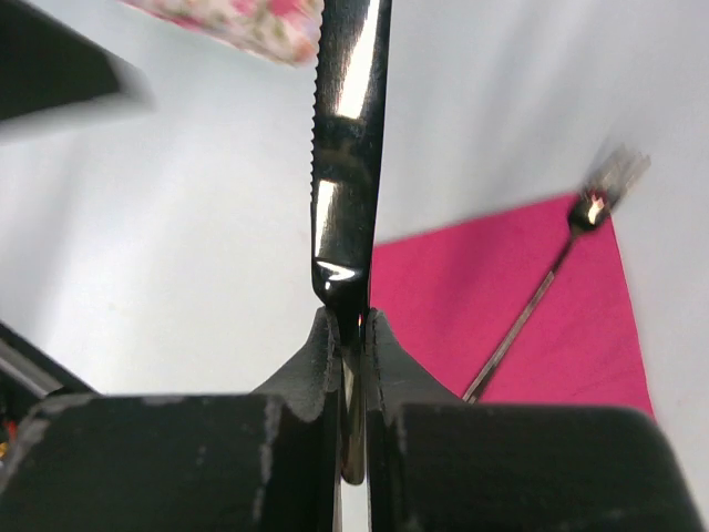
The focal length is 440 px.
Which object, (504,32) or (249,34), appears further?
(249,34)

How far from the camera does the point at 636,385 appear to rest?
0.989 ft

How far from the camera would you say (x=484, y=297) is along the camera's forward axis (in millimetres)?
322

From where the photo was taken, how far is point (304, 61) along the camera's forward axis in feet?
1.102

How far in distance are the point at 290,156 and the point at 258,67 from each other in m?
0.077

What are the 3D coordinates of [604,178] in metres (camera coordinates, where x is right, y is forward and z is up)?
(0.165, 0.291, 0.061)

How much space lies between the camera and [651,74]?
0.903 feet

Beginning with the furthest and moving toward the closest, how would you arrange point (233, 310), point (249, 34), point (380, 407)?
1. point (233, 310)
2. point (249, 34)
3. point (380, 407)

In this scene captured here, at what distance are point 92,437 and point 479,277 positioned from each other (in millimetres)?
309

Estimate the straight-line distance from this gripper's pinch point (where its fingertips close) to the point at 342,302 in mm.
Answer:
19

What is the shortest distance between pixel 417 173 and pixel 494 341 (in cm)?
13.9

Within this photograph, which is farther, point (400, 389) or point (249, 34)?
point (249, 34)

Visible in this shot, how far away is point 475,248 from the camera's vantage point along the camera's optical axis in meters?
0.319

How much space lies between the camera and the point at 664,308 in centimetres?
29.1

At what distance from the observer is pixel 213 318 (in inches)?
15.57

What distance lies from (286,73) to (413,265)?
0.600 feet

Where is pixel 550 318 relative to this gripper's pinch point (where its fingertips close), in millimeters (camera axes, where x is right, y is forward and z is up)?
(138, 162, -19)

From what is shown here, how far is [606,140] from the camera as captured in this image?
28.8 centimetres

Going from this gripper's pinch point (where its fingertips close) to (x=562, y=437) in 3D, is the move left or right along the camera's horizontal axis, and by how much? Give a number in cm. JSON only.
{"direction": "right", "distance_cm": 1.6}

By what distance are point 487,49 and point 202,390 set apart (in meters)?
0.377

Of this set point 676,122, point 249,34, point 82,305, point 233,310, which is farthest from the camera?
point 82,305

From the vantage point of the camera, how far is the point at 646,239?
28.9 cm

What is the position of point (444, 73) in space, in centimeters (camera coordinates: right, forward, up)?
(6.1, 31.0, 14.0)

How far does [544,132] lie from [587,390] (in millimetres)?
186

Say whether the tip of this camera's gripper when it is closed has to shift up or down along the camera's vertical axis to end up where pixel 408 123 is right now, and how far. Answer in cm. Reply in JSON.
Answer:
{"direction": "up", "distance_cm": 12.5}

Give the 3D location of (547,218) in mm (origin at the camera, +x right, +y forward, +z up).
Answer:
(132, 303, 35)
